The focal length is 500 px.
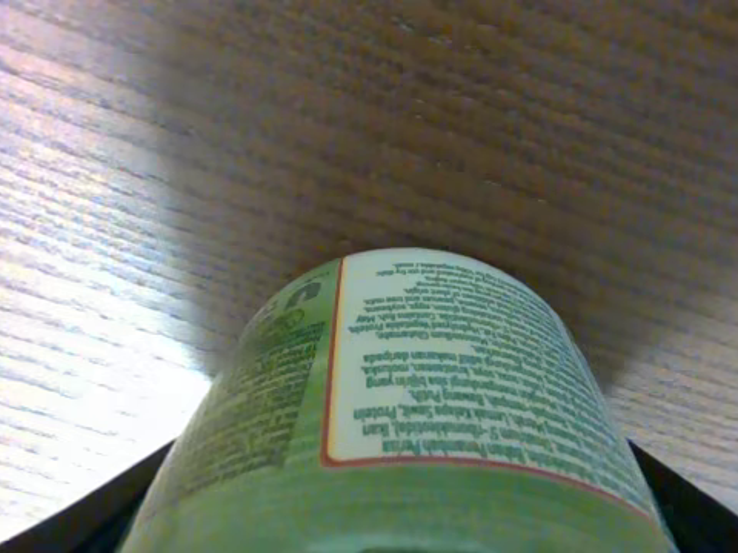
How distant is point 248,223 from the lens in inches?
3.52

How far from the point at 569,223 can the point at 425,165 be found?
27mm

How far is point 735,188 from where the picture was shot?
7.9cm

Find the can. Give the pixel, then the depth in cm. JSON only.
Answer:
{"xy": [418, 383], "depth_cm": 5.9}

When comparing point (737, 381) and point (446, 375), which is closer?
point (446, 375)

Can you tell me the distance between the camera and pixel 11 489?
0.125 metres

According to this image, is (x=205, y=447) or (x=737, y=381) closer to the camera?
(x=205, y=447)

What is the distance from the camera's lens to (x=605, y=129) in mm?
77

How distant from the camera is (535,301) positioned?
0.279 ft

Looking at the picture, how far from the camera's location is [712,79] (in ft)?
0.237

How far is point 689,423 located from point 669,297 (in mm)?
32

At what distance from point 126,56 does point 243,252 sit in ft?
0.116

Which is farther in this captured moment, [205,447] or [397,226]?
[397,226]

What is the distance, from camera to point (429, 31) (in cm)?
7.3

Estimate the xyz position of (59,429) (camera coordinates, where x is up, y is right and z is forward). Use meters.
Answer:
(-0.034, -0.068, 0.115)

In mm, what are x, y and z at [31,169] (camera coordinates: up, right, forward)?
(18, -57, 89)

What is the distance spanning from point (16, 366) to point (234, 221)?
0.060 metres

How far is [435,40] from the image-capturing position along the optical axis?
0.074 metres
